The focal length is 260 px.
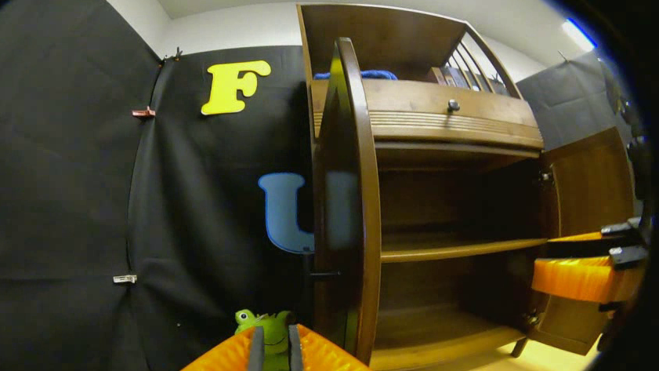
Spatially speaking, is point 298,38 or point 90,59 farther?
point 298,38

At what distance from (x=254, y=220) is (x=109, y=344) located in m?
0.712

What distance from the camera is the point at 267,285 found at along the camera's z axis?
2.597ft

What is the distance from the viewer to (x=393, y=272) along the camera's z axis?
77.0 cm

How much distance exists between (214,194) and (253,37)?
3.603 ft

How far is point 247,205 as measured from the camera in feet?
2.711

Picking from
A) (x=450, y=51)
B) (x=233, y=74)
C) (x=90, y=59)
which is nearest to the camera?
(x=90, y=59)

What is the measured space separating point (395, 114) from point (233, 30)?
1.373m

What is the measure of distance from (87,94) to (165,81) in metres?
0.489

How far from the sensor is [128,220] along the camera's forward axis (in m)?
0.652

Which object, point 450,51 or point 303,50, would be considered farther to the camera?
point 450,51

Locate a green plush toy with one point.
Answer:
(270,332)

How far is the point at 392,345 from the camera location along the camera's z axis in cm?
51.0

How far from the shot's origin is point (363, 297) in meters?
0.139

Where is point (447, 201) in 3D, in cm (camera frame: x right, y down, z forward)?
(38.9, 4.7, 75.5)

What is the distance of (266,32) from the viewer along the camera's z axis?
120.4 centimetres

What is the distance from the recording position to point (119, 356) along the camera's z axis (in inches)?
15.64

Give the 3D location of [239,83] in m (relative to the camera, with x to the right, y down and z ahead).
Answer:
(-0.356, -0.507, 0.946)
